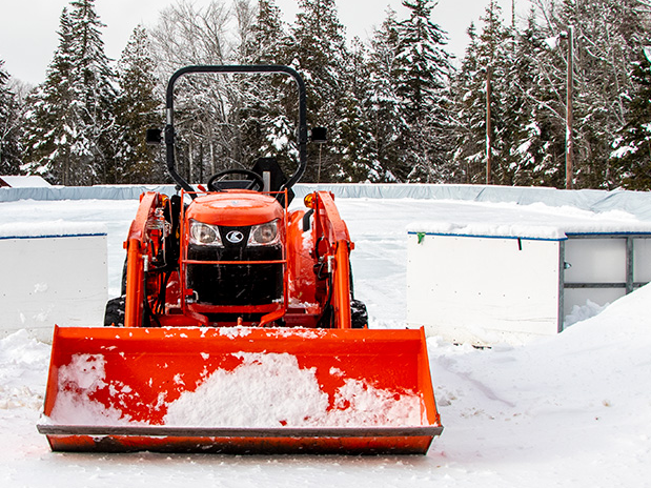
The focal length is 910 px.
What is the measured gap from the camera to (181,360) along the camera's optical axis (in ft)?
16.0

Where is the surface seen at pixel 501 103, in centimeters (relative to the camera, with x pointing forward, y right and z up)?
(5552, 1023, 828)

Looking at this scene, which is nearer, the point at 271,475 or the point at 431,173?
the point at 271,475

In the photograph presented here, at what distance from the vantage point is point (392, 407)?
4.92 m

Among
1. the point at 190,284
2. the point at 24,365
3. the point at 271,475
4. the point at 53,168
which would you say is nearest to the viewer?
the point at 271,475

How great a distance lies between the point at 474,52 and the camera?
199 feet

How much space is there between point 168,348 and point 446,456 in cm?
159

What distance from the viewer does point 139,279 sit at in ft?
18.3

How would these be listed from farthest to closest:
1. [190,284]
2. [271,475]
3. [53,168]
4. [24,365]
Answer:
[53,168] > [24,365] > [190,284] > [271,475]

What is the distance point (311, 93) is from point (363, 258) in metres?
37.9

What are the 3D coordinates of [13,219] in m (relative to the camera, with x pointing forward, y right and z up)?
(29.00, -10.24, 0.81)

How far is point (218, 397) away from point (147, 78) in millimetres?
53973

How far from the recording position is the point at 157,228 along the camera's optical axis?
5769 millimetres

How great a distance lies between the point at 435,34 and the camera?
2355 inches

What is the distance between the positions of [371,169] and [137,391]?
49727mm

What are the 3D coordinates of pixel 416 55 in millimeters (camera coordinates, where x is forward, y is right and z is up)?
(58400, 5625, 11838)

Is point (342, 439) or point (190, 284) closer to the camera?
point (342, 439)

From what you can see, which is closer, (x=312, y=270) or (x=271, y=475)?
(x=271, y=475)

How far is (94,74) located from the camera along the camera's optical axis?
53779mm

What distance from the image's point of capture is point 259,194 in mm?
5891

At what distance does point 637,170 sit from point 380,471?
142ft

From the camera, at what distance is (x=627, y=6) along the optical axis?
3899 cm

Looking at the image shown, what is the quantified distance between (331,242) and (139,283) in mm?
1245
